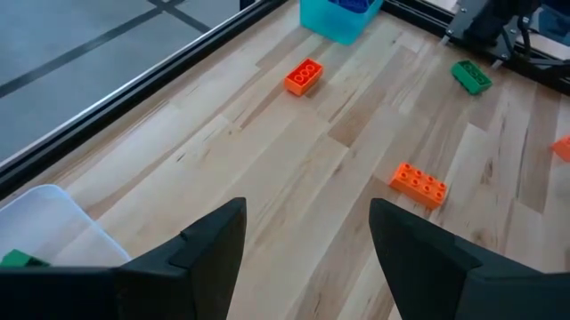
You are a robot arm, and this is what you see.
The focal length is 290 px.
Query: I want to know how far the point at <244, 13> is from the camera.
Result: about 51.4 cm
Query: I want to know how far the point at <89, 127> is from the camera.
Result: about 35.4 cm
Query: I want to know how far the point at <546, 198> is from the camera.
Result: about 39.4 cm
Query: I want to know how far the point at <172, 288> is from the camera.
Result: about 5.0 cm
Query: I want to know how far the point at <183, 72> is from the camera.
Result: about 43.8 cm
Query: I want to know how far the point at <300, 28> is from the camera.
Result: about 53.4 cm
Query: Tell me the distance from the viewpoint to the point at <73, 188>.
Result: about 32.2 cm
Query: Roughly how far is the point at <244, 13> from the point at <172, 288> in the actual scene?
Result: about 54.9 cm
